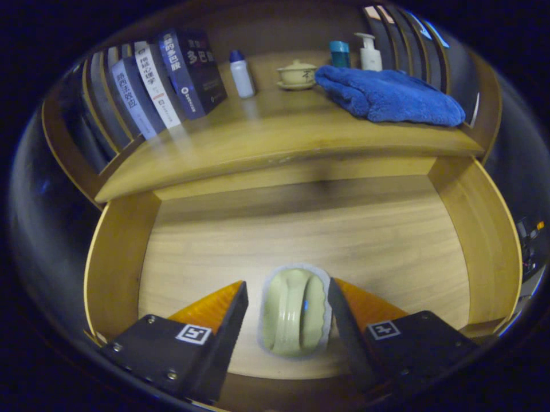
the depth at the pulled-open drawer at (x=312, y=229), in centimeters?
About 23.0 centimeters.
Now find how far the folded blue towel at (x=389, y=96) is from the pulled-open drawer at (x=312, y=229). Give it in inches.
About 7.9 inches.
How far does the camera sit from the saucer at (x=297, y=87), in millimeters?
About 284 millimeters.
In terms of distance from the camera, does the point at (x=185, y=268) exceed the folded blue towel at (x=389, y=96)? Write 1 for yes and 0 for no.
1
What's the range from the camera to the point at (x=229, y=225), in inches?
About 10.2 inches.
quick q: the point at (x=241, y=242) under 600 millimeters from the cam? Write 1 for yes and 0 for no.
1
